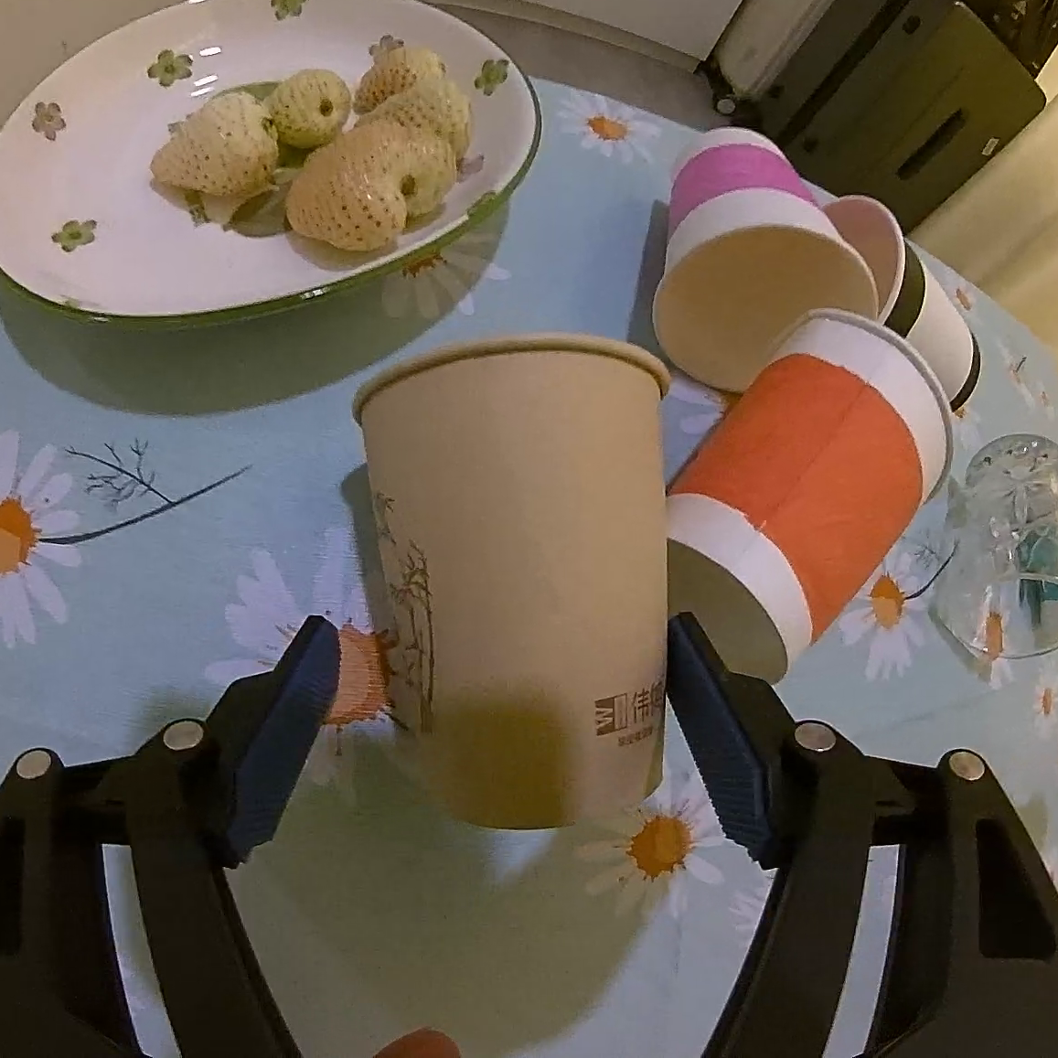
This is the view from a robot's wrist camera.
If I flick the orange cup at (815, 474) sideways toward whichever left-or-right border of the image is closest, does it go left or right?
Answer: Right.
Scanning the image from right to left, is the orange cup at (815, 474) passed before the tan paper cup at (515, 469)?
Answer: Yes.
